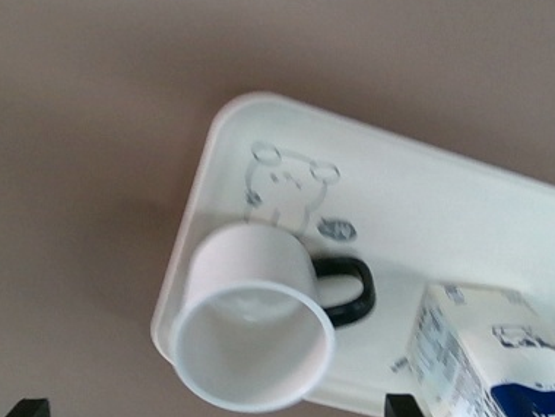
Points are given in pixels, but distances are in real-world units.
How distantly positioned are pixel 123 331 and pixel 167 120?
0.552 ft

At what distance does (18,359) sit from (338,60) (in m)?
0.324

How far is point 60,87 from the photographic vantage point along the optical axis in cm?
34.1

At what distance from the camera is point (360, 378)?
45.2 cm

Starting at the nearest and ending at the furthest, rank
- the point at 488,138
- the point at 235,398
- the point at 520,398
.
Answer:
the point at 520,398
the point at 235,398
the point at 488,138

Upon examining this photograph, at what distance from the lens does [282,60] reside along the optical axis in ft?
1.124

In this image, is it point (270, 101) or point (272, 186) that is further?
point (272, 186)

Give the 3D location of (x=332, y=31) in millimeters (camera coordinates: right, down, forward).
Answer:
(32, -106, 336)

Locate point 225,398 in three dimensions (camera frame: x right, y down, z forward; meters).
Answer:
(-0.032, 0.116, 0.346)

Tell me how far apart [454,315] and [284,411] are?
168 millimetres

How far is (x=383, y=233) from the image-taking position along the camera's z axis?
0.397 m

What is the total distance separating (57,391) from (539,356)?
0.350 metres

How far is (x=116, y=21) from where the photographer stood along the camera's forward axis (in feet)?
1.072

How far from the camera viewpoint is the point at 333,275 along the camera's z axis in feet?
1.327

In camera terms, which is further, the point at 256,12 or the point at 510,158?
the point at 510,158

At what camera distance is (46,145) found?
0.357 m

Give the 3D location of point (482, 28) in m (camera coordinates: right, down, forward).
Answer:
(0.123, -0.108, 0.341)

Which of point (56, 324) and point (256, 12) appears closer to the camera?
point (256, 12)

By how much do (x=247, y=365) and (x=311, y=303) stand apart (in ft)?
0.281

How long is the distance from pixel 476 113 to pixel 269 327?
20.2 centimetres

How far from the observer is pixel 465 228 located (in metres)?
0.399

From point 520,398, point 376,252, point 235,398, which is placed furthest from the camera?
point 376,252

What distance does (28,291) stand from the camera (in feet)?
1.322
